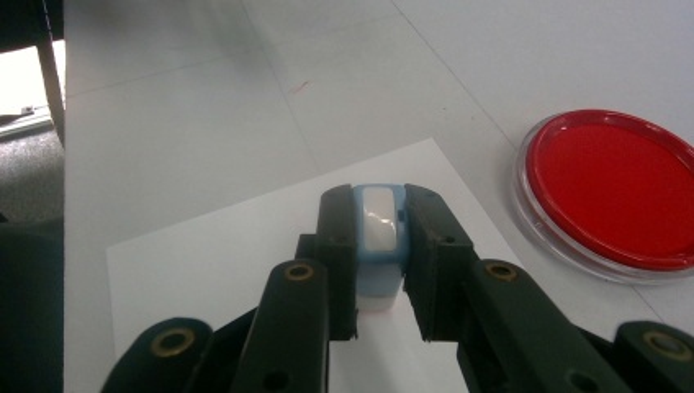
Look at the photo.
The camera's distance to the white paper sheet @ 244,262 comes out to 0.14 m.
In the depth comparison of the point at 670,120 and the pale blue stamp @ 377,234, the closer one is the pale blue stamp @ 377,234.
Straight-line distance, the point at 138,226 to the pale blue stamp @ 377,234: 0.11 m.
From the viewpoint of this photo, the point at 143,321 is 0.13 m away.
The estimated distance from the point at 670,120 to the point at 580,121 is 0.06 m.
